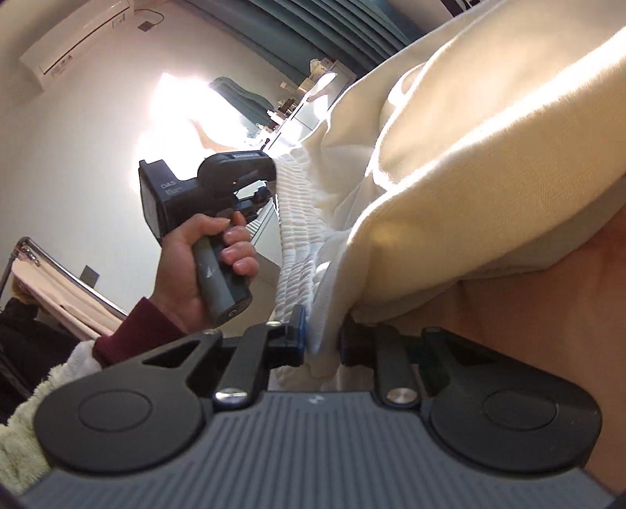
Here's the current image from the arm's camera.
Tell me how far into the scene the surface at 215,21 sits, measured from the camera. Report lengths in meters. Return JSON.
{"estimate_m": 1.50}

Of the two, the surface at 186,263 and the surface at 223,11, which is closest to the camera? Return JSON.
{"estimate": "surface at 186,263"}

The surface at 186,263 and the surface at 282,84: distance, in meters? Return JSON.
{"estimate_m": 1.75}

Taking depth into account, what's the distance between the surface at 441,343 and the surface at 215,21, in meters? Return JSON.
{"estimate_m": 2.23}

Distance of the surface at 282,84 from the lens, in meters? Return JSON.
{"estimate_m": 1.67}

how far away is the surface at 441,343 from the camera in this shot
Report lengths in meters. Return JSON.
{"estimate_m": 0.08}

